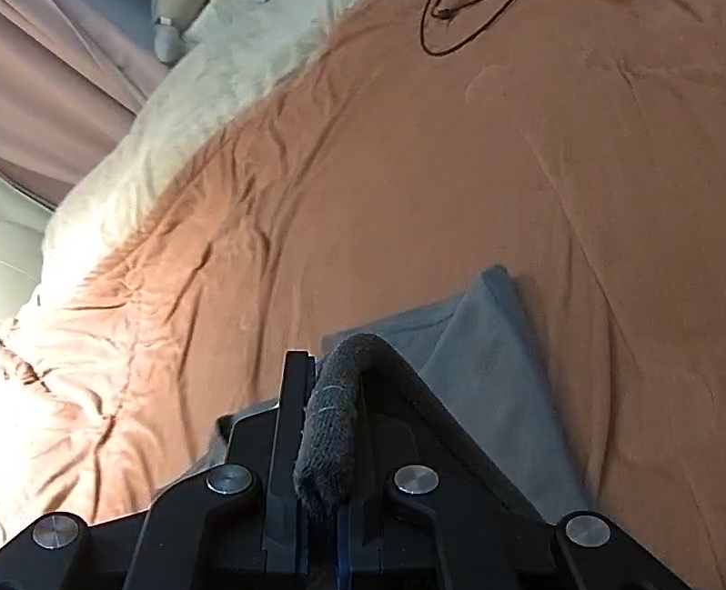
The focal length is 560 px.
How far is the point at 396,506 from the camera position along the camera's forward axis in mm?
77

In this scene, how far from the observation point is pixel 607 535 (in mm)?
68

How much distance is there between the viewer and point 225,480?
7.8 centimetres

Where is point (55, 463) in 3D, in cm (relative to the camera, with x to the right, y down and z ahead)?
(-49.0, 29.1, 80.5)

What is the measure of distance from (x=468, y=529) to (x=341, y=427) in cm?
2.6

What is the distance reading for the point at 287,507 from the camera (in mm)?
78

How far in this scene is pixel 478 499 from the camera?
7.6 centimetres

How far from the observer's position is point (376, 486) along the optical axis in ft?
0.27

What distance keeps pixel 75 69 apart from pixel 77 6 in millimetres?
196

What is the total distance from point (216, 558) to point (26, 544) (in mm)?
25

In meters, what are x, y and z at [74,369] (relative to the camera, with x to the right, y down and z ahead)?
(-0.533, 0.154, 0.965)

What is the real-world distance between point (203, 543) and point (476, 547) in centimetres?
3.4

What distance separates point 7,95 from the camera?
1.36m

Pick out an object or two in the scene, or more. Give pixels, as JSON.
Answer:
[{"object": "grey garment", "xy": [495, 386]}, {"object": "bedspread", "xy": [690, 204]}]

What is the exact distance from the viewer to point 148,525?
0.07m
